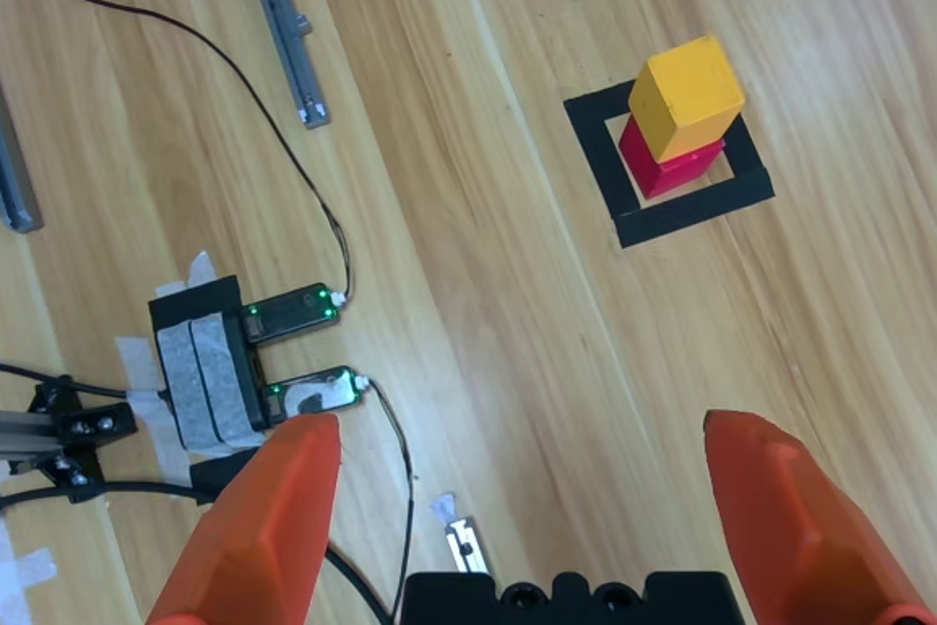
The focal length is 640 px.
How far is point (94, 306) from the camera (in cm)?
38.6
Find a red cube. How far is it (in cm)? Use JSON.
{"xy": [655, 177], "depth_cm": 37.0}
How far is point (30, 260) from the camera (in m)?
0.39
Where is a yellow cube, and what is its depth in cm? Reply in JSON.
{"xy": [687, 96], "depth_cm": 31.6}
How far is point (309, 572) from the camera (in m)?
0.12
